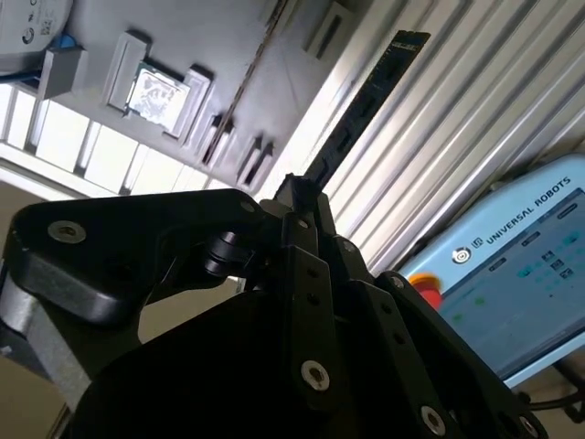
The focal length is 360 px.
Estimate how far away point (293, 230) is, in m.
0.11
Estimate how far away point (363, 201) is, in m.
0.33
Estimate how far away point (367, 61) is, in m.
0.27
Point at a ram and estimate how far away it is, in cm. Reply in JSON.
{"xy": [365, 101], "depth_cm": 14.8}
